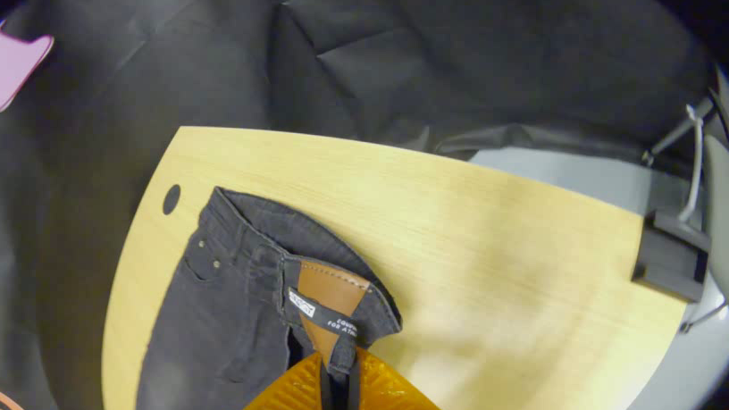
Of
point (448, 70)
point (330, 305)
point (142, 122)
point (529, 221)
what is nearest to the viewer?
point (330, 305)

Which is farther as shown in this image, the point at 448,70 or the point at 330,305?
the point at 448,70

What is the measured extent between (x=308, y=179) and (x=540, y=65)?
0.730 meters

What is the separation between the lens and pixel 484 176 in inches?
8.05

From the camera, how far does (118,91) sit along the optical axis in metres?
0.319

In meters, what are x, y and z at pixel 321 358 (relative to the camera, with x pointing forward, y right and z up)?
(0.120, -0.020, -0.084)

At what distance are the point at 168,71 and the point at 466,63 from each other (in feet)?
2.307

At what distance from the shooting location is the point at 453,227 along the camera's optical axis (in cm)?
20.0

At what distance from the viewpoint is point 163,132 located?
445mm

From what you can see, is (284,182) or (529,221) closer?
(529,221)

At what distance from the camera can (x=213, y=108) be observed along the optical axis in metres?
0.504

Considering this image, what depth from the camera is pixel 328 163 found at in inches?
10.63

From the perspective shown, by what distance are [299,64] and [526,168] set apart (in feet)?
2.913

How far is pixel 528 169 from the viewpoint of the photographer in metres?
0.980

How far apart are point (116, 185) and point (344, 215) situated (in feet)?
1.541

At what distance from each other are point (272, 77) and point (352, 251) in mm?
555

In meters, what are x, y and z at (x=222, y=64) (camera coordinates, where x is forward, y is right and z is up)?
(0.471, -0.276, 0.337)

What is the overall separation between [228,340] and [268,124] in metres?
0.536

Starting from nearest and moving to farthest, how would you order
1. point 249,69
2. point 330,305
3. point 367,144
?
point 330,305, point 367,144, point 249,69

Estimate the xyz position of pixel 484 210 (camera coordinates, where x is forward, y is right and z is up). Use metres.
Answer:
(0.195, 0.087, -0.003)

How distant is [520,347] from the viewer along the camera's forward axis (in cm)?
14.6

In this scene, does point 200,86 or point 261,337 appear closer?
point 261,337

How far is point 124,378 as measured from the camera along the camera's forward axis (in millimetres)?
305
